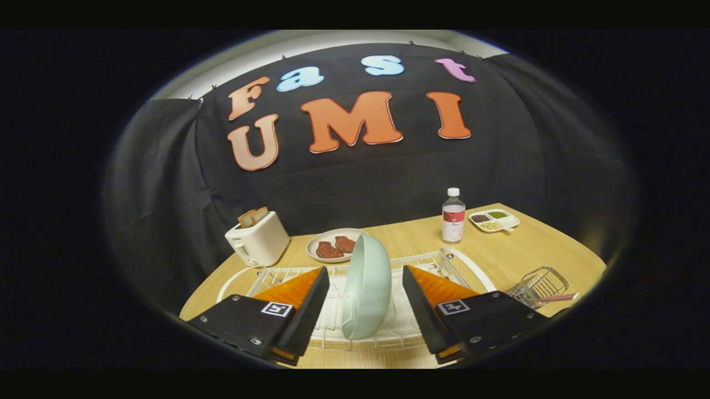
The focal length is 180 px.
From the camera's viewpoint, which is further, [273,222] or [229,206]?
[229,206]

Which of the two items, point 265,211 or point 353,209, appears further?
point 353,209

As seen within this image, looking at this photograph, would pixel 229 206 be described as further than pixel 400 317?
Yes

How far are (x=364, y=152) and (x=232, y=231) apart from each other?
551mm

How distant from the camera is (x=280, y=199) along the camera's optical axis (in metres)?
0.722

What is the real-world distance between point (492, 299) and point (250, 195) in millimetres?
893

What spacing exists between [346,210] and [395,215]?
19.5cm

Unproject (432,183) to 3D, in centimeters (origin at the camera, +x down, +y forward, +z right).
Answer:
(-10.3, 65.5, 28.0)

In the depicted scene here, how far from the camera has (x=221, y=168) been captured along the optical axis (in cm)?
69.1

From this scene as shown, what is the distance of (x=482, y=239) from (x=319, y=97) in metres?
0.782

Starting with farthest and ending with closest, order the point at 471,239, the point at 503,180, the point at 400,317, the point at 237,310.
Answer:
the point at 503,180 > the point at 471,239 > the point at 400,317 > the point at 237,310

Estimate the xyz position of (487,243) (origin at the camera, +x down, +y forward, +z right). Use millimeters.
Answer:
(117, 405, 355)

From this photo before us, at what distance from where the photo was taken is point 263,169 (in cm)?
67.8

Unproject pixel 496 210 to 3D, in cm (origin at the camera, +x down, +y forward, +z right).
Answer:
(1.7, 53.5, 50.6)

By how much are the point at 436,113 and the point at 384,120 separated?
20.8 centimetres

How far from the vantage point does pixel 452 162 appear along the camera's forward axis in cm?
61.9

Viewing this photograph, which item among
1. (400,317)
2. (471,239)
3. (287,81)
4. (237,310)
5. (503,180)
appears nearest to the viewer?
(237,310)

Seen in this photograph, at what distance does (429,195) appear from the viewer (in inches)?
26.49

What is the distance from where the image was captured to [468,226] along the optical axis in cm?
51.6

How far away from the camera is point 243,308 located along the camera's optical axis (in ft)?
0.211

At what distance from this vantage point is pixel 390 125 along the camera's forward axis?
22.96 inches

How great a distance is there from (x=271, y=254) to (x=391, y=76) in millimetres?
829

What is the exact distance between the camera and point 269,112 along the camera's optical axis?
1.916 ft
